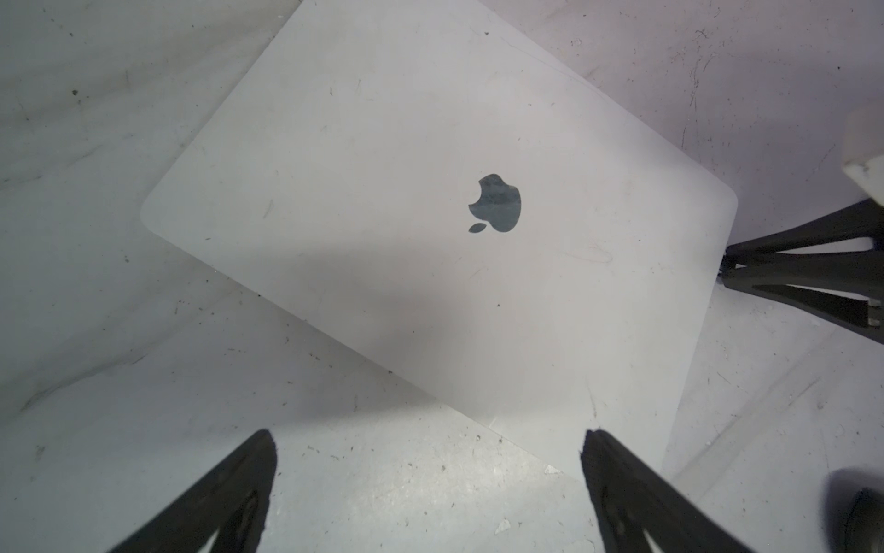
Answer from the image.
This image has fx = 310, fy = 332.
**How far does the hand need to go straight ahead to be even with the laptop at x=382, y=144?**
The remaining forward travel before the fingers are even with the laptop at x=382, y=144 is 129mm.

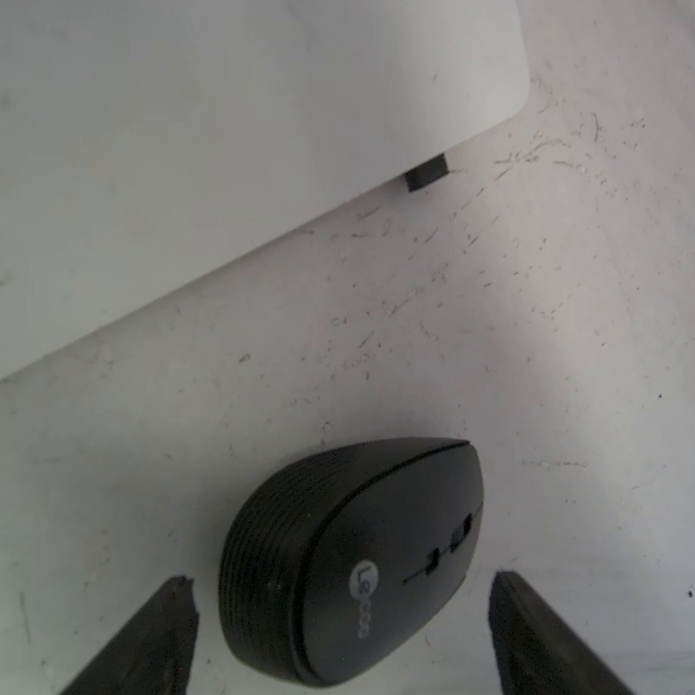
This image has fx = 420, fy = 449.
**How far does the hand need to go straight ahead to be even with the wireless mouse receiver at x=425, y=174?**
The remaining forward travel before the fingers are even with the wireless mouse receiver at x=425, y=174 is 77mm.

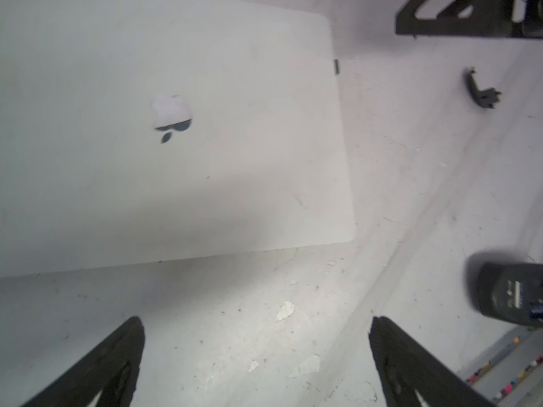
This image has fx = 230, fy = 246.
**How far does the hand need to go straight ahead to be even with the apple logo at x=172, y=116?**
The remaining forward travel before the fingers are even with the apple logo at x=172, y=116 is 128mm.

